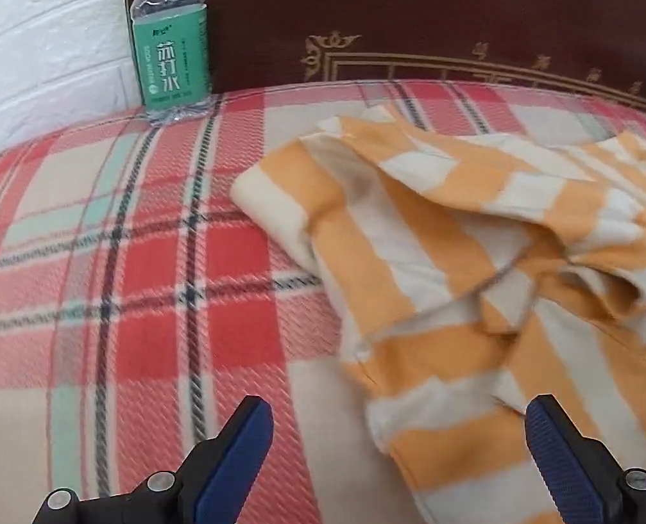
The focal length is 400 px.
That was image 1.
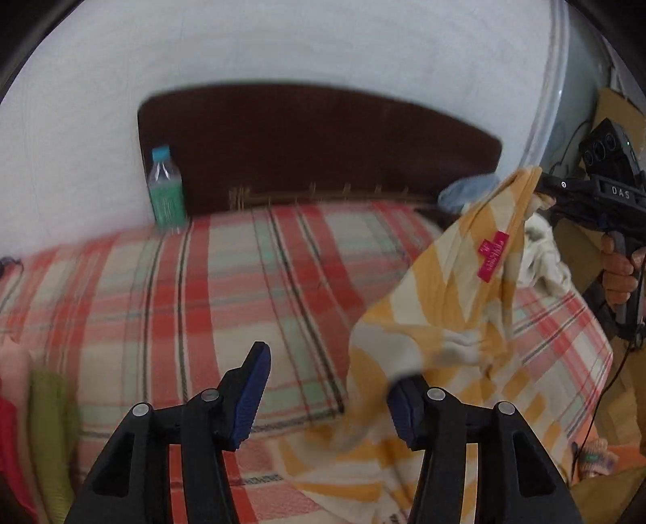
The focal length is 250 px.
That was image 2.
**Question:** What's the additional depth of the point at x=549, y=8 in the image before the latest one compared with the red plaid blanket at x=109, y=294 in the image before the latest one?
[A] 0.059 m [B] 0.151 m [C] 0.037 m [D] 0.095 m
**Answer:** D

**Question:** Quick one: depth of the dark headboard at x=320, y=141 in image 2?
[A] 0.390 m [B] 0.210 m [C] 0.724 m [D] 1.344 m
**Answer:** A

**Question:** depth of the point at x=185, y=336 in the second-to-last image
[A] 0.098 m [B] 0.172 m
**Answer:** B

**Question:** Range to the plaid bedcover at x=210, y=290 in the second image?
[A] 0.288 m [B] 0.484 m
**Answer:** A

